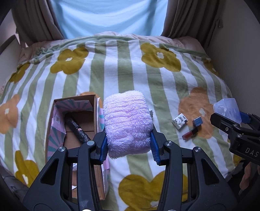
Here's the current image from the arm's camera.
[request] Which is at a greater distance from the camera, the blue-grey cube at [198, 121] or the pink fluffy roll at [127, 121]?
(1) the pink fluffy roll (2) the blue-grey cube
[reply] (2) the blue-grey cube
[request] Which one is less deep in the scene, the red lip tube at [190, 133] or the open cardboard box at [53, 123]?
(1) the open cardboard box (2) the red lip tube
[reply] (1) the open cardboard box
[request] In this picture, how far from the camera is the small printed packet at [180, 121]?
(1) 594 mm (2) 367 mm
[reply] (2) 367 mm
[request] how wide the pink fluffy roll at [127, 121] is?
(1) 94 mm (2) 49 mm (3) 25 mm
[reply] (2) 49 mm
